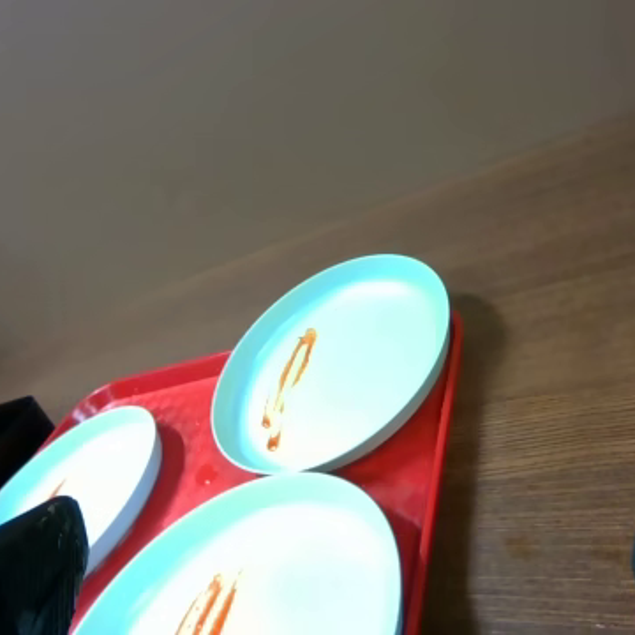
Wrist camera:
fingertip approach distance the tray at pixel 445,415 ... 18.9 cm
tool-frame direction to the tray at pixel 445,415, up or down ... down
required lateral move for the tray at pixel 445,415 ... right
